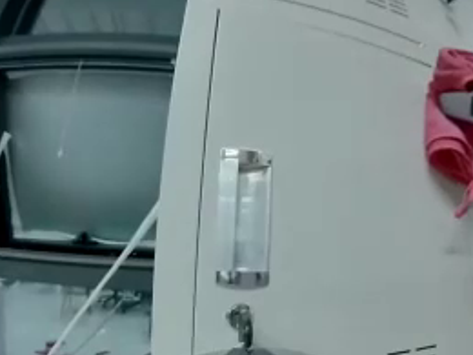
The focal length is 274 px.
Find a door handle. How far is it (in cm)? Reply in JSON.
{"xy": [240, 217], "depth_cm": 20.9}
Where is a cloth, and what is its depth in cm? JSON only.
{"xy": [455, 124], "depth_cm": 23.1}
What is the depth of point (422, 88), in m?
0.26
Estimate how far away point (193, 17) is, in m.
0.22
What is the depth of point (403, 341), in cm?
22.4
